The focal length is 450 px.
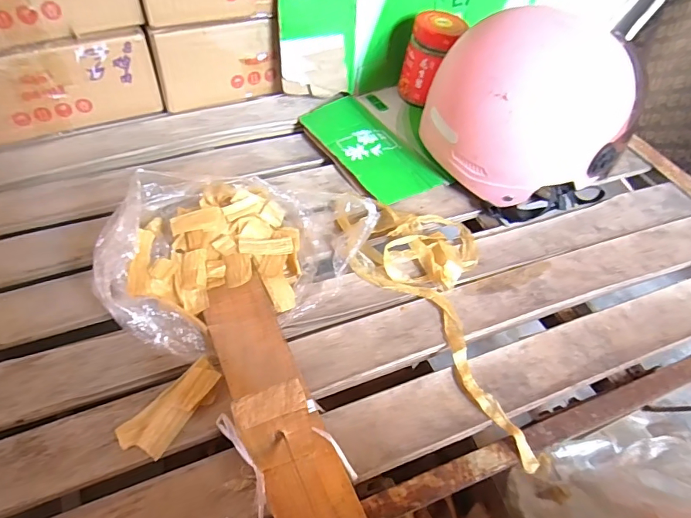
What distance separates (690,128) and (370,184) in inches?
43.00

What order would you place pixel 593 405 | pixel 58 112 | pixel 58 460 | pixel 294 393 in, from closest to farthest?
pixel 294 393
pixel 58 460
pixel 593 405
pixel 58 112

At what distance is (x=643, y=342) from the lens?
0.453 meters

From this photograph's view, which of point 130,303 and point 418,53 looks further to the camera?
point 418,53

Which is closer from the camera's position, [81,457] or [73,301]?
[81,457]

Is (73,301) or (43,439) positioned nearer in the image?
(43,439)

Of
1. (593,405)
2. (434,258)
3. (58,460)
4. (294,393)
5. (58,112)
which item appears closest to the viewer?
(294,393)

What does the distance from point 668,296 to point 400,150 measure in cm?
34.1

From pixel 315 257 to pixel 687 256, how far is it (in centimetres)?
42.7

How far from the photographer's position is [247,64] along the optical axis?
602 mm

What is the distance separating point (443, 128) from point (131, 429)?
0.441m

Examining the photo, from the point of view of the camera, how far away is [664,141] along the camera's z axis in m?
1.251

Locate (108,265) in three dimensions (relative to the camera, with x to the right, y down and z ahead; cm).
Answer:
(-19.9, 0.5, 36.8)

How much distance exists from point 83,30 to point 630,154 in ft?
2.361

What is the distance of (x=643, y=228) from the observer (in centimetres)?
56.5

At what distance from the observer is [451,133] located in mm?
520

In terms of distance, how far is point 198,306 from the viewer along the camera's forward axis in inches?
15.71

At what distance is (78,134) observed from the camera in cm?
57.7

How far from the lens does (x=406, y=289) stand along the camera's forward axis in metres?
0.461

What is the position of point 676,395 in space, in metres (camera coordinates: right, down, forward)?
(0.665, 0.277, 0.930)

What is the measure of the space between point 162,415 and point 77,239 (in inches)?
9.31

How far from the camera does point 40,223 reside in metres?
0.494

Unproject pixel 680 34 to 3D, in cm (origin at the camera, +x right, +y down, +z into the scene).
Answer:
(87.7, -58.7, 125.2)
